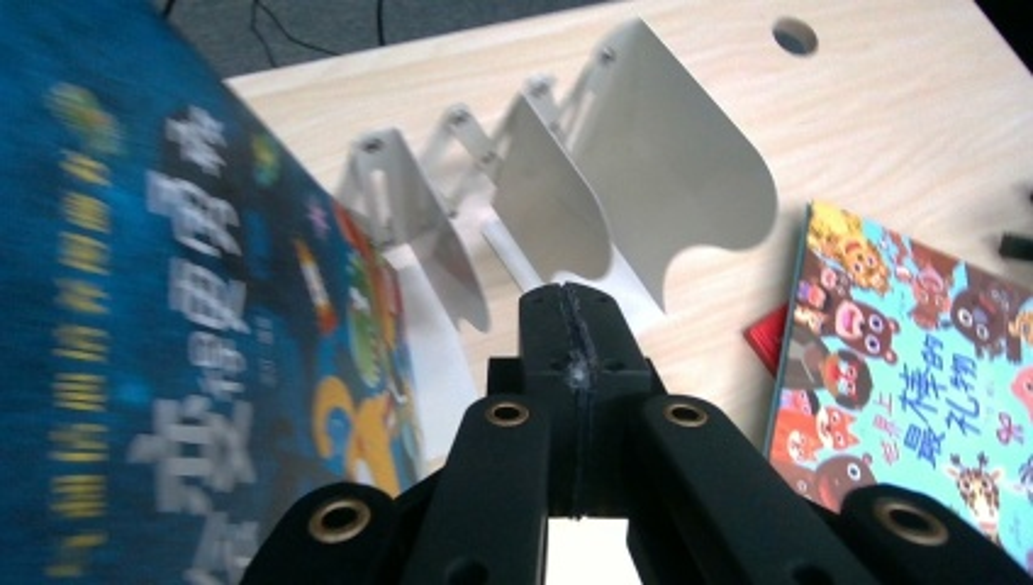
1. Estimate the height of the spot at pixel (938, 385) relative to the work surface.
0.034 meters
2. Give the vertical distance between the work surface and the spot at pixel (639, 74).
0.145 meters
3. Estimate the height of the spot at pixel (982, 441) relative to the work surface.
0.036 meters
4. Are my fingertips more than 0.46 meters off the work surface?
Nope
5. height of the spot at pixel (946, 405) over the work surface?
0.035 meters
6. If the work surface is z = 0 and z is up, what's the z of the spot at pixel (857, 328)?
0.033 meters
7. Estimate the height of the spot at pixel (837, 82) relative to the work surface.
0.000 meters
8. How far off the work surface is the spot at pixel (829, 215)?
0.029 meters
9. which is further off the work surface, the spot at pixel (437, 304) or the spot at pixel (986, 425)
The spot at pixel (986, 425)
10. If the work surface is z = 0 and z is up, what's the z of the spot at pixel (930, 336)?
0.033 meters
